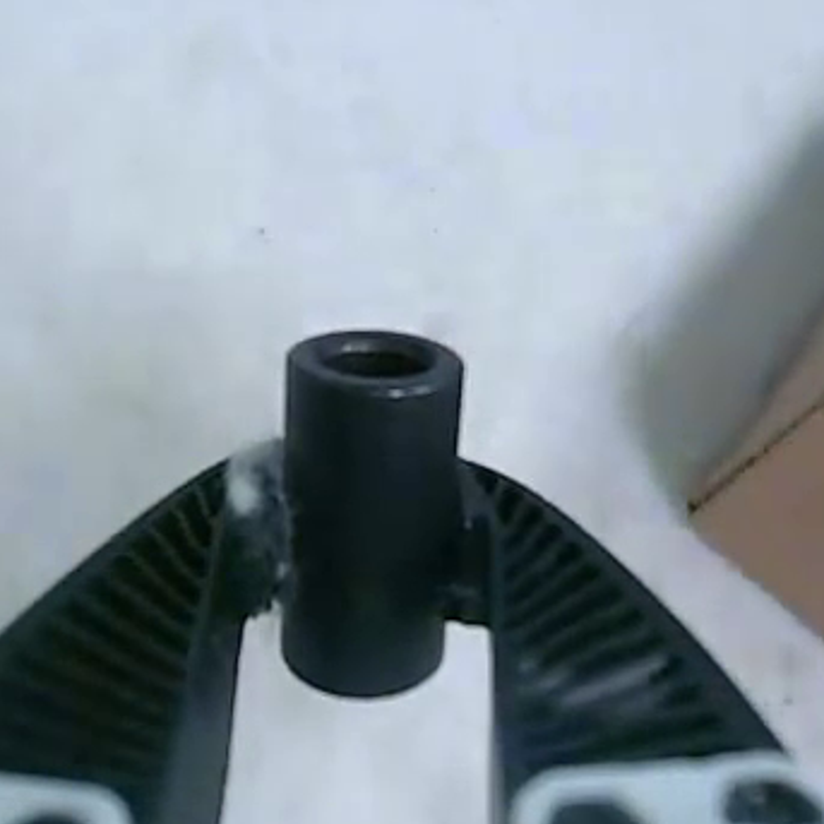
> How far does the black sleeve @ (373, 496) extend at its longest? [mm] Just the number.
41
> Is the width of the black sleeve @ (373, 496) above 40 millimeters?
no
